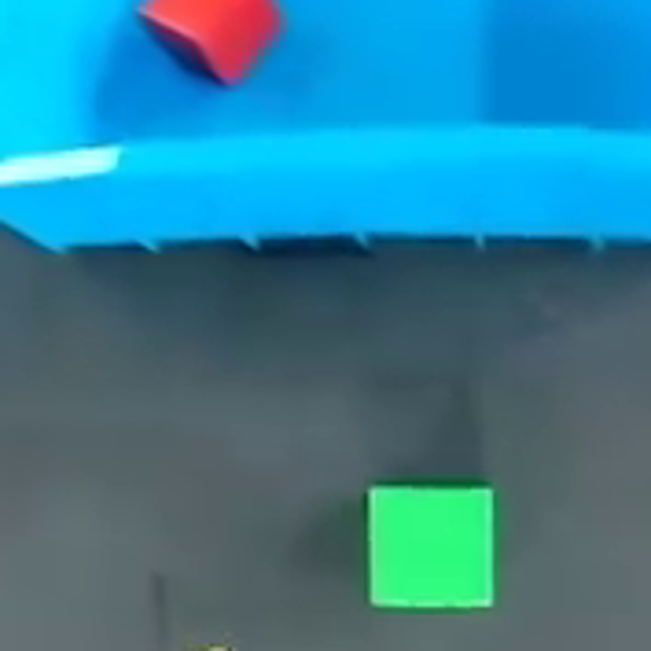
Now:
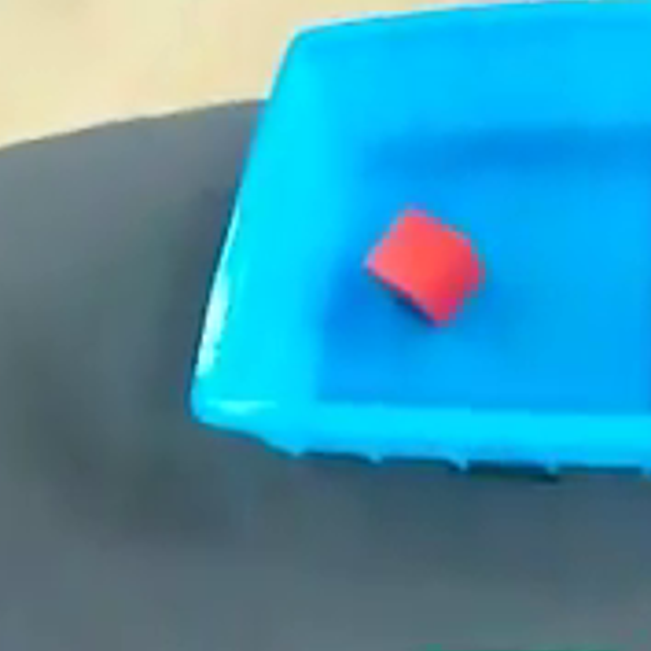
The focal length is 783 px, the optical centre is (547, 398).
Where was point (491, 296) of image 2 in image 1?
[291, 45]
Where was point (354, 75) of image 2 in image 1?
out of view
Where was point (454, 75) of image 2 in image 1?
out of view
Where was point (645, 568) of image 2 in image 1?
[481, 354]
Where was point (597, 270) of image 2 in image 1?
[420, 15]
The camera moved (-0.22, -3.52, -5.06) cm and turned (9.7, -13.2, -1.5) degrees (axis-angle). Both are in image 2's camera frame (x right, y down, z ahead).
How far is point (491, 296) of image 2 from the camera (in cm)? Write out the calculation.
Match in image 1: (291, 45)
Lens distortion: too large to triangulate
Estimated depth ~ 31.1 cm
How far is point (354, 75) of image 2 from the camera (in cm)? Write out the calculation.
Match in image 1: out of view, so can't triangulate
Estimated depth ~ 29.8 cm
